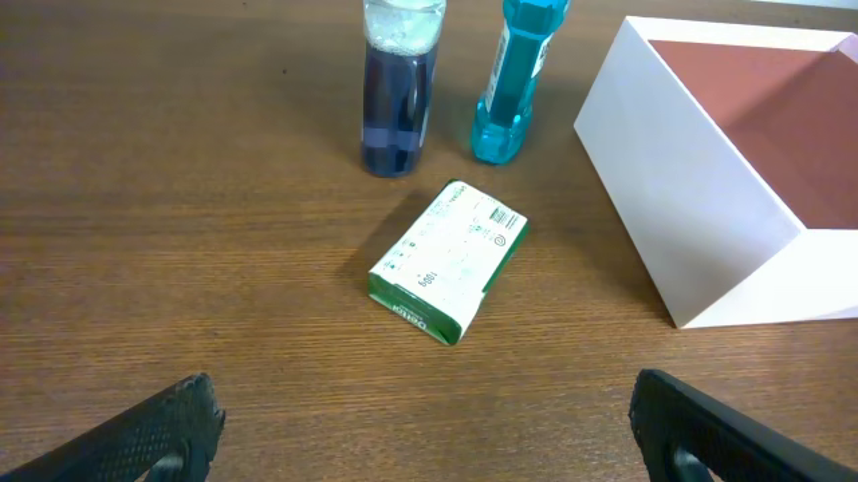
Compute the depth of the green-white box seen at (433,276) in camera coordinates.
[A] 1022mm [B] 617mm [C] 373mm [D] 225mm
[D] 225mm
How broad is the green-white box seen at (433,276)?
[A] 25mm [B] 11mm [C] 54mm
[C] 54mm
